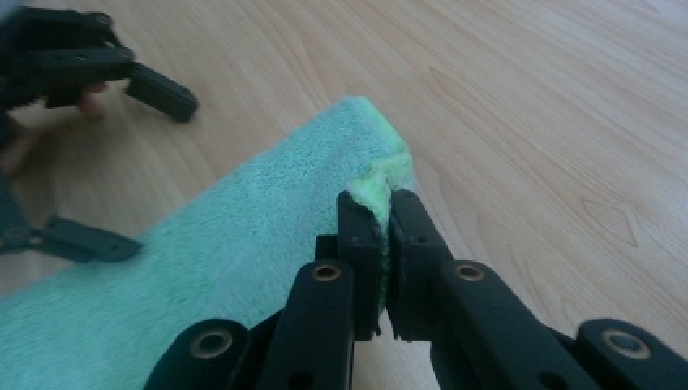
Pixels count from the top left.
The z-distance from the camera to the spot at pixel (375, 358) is 15.6 cm.
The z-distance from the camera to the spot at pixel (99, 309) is 17.0 cm.
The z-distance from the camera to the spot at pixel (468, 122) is 21.7 cm.
